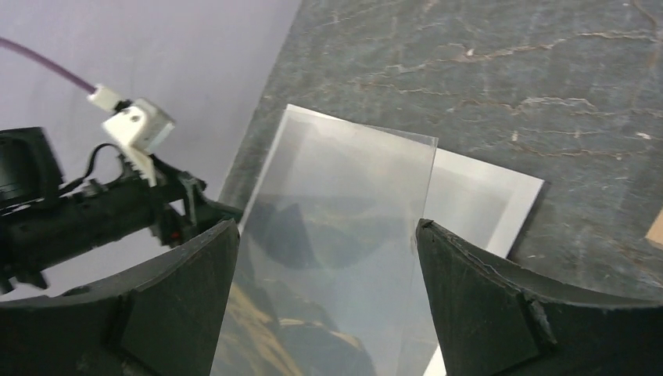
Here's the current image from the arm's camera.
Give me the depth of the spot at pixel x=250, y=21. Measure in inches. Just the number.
20.3
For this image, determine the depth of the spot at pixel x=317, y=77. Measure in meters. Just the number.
0.388
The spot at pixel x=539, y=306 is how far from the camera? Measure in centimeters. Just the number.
6.2
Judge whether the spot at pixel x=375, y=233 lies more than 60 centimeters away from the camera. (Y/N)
N
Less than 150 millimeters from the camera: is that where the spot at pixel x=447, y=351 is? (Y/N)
Y
